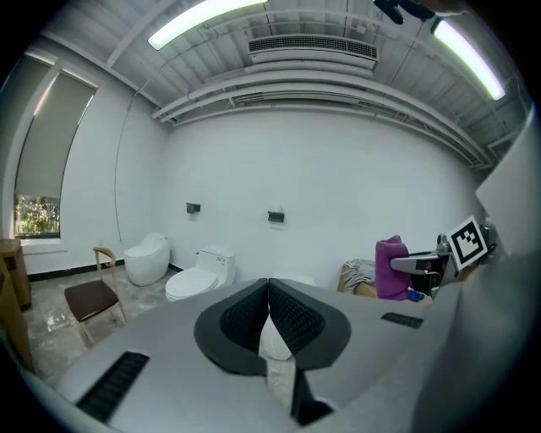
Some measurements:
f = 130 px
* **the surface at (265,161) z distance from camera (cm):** 142
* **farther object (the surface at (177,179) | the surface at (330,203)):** surface at (177,179)
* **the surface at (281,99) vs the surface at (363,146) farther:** surface at (281,99)
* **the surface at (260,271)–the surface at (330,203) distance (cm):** 108
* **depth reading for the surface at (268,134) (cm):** 142
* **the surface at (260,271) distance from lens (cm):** 142
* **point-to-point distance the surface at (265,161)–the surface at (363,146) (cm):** 118
